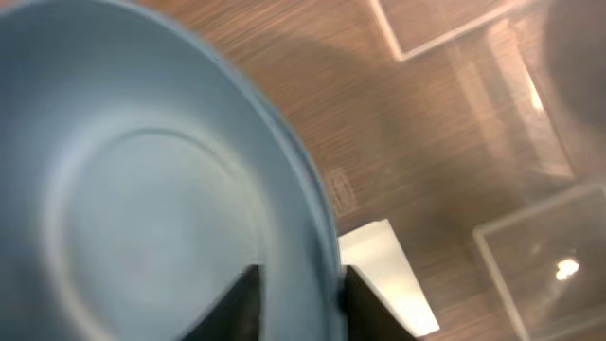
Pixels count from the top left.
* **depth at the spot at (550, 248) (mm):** 166
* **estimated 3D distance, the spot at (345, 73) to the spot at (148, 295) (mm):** 164
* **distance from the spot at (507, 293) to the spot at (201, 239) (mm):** 171
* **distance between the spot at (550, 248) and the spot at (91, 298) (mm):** 257
